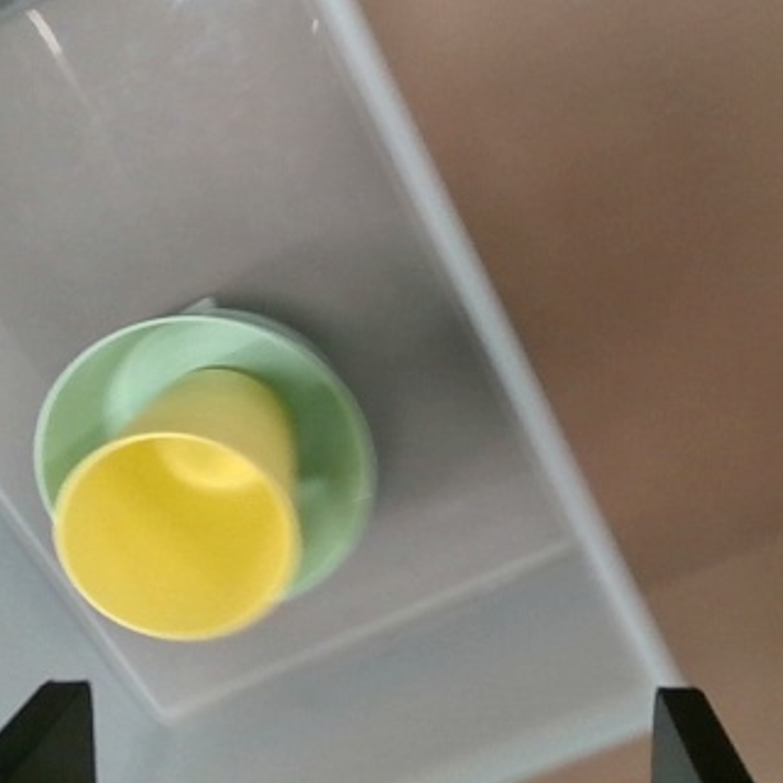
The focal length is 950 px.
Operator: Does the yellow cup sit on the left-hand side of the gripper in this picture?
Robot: Yep.
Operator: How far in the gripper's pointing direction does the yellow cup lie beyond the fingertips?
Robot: Approx. 0.186 m.
